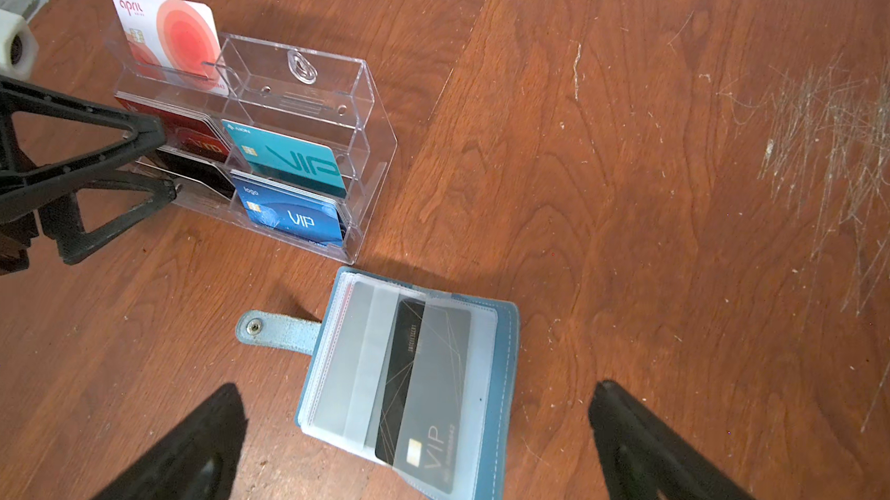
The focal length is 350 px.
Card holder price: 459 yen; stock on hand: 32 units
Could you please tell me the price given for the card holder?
The card holder's price is given as 459 yen.
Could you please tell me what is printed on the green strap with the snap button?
The strap is light blue, not green, and no print is visible on it.
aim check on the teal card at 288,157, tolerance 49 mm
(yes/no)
No
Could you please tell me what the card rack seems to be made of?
It seems to be made of clear plastic.
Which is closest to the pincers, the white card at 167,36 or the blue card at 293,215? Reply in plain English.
Nearer: the blue card
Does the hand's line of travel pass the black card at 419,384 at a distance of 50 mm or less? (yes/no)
No
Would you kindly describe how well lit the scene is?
The scene is fairly evenly and brightly lit, with most details easy to see.
